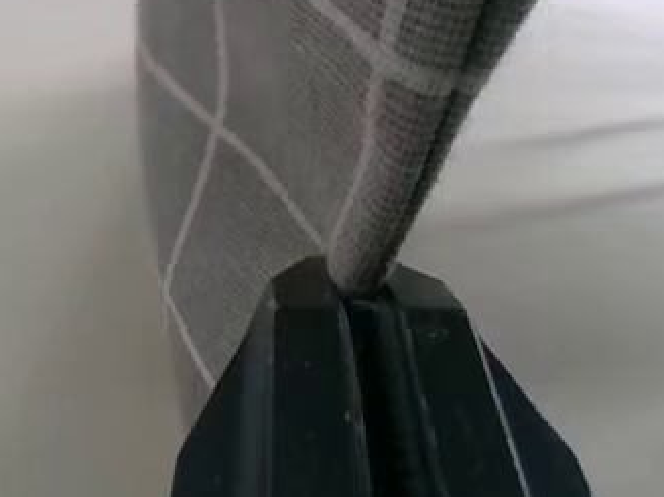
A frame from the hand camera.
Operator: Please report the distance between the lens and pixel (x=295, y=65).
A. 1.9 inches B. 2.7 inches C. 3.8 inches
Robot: C. 3.8 inches
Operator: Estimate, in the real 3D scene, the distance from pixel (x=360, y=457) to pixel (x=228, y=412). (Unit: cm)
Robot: 1.2 centimetres
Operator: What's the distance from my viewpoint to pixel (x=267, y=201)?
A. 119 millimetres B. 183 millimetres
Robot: A. 119 millimetres
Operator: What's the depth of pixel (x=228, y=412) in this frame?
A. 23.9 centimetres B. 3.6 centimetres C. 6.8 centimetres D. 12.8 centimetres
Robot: C. 6.8 centimetres
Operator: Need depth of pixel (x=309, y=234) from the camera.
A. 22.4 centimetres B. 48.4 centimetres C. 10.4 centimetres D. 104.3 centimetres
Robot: C. 10.4 centimetres
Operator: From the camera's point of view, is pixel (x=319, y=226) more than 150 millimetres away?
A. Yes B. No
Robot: B. No
